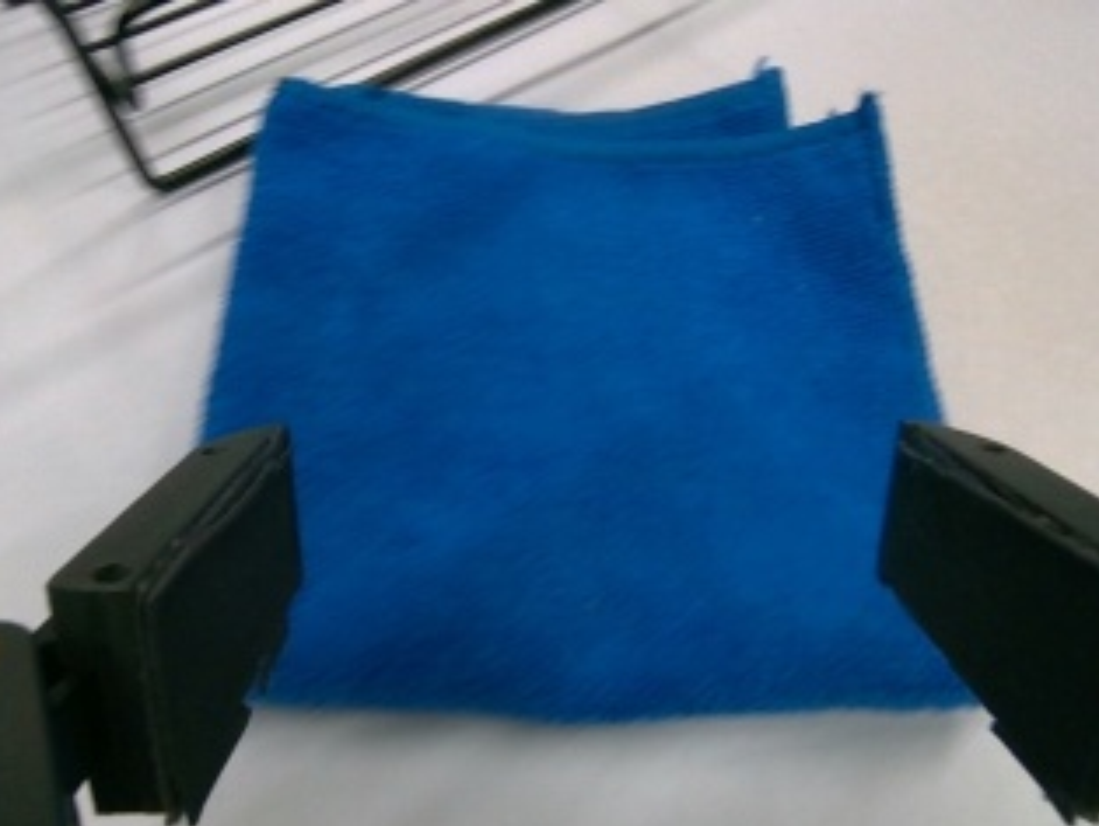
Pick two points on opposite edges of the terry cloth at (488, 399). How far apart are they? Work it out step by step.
Real size ≈ 15.7 cm
Opposite edges: (207, 404), (932, 393)
Size in pixels = √((932 - 207)² + (404 - 393)²) = 725 px
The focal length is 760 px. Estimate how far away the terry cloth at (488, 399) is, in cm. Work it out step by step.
Depth = focal length × real size / size in pixels = 760 × 15.7 / 725 = 16.5 cm
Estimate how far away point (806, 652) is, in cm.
13.9
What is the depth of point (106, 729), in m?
0.063
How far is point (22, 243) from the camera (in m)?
0.198
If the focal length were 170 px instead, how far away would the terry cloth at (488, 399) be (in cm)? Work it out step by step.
Depth = focal length × real size / size in pixels = 170 × 15.7 / 725 = 3.7 cm
